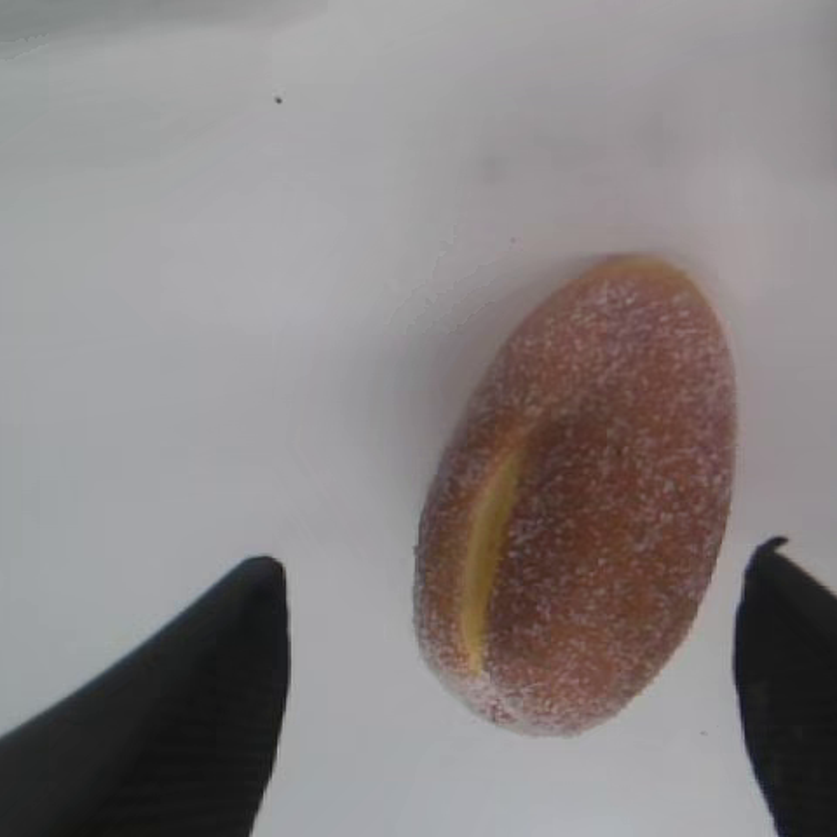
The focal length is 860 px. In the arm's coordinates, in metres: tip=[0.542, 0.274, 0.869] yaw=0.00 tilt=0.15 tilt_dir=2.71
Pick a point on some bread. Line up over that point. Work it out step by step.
Bread: pixel (574, 518)
Where the gripper would land: (542, 488)
Offset right in the image ≈ 0.006 m
Offset up in the image ≈ -0.004 m
Image right, in the arm's axes = (cos(yaw), sin(yaw)) = (cos(0.00), sin(0.00)) = (1.000, 0.000)
Image up, in the arm's axes = (-sin(yaw), cos(yaw)) = (0.000, 1.000)
Move = offset right × image right + offset up × image up = 0.006 × (1.000, 0.000) + (-0.004) × (0.000, 1.000) = (0.006, -0.004) m
New position = tip + move = (0.542, 0.274) + (0.006, -0.004) = (0.548, 0.270) m
Length of the move = √(0.006² + (-0.004)²) = 0.007 m
Lined up already (within 0.02 m)? 0.007 < 0.02, so yes
